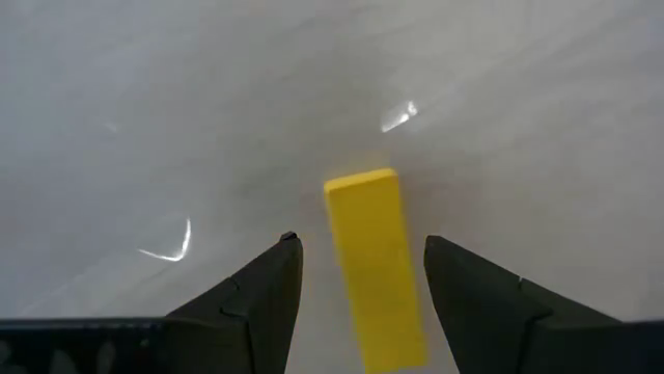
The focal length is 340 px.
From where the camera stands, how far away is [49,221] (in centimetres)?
13.6

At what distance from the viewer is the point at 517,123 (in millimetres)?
132

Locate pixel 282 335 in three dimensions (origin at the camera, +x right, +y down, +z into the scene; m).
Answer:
(-0.013, 0.035, 0.081)

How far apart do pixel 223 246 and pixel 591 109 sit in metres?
0.16

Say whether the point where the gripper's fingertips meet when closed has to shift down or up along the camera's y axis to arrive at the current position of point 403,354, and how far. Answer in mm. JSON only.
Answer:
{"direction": "down", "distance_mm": 48}

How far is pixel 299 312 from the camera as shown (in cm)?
15.0

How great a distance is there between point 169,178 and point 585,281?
0.610 ft

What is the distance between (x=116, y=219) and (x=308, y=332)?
0.313ft

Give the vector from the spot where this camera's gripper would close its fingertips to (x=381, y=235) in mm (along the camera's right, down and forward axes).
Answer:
(7, -2, 16)

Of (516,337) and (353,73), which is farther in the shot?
(353,73)

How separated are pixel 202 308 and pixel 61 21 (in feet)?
0.41

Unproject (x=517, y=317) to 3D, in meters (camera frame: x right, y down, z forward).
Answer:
(0.033, 0.023, 0.061)

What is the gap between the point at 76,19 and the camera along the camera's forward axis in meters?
0.12

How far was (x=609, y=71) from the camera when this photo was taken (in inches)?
5.05

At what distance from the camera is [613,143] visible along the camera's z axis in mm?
135

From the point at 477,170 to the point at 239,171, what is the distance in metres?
0.10

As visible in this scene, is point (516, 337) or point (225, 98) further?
point (225, 98)

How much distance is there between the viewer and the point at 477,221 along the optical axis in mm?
142

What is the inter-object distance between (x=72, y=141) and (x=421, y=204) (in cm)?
14.1

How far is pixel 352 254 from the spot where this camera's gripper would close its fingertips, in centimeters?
1.8

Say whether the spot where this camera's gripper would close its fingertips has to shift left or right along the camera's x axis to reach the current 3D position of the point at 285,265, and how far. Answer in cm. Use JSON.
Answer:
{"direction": "left", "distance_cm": 2.2}

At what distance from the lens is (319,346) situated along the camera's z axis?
15.4 cm

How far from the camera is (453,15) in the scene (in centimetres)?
12.2

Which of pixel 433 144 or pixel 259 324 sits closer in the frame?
pixel 259 324

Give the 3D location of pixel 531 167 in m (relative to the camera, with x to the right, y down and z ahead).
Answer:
(0.080, -0.009, 0.137)
